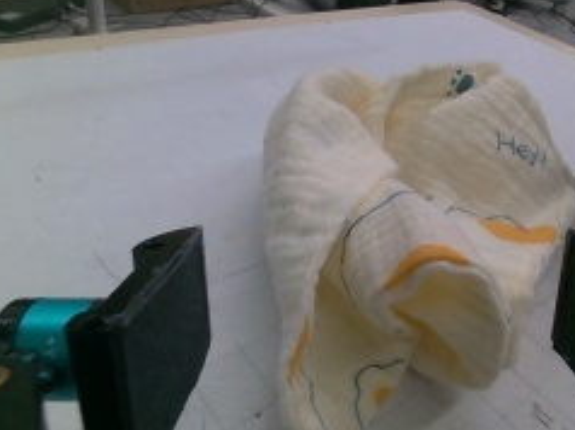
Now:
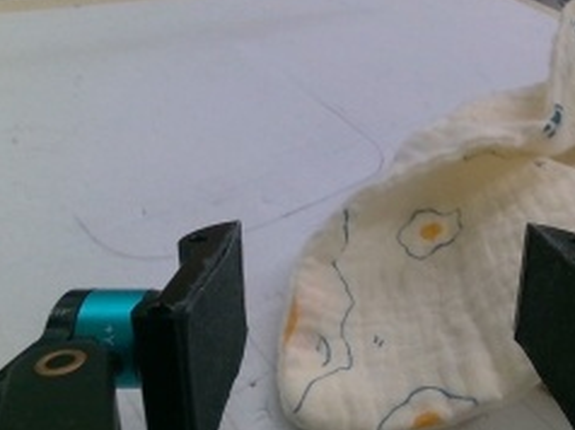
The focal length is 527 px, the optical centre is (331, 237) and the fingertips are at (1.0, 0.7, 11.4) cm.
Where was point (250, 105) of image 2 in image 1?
[260, 142]
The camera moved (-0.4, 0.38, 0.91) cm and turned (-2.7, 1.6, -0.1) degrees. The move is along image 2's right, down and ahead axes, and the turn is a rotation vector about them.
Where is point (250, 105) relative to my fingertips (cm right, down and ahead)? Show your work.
Same point in image 1: (260, 142)
Lens distortion: small
Without the rotation = (260, 142) rotated by (2.7, -1.6, 0.1) degrees = (244, 116)
Parallax in y = 116 − 105 = 11 px
Pixels from centre = 116 − 237 = -121 px
Depth = (focal length × move down − pixels from centre × move ahead) / parallax = (527 × 0.38 − (-121) × 0.91) / 11 = (200.26 − (-110.11)) / 11 = 310.37 / 11 = 28.2 cm
Right of the camera = (x − centre x) × depth / focal length = (250 − 331) × 28.2 / 527 = -4.3 cm
Down from the camera = (y − centre y) × depth / focal length = (105 − 237) × 28.2 / 527 = -7.1 cm
Offset = (right, down, depth) − fingertips = (-4.3, -7.1, 28.2) − (1.0, 0.7, 11.4) = (-5.3, -7.8, 16.8) cm
Between the fingers? no
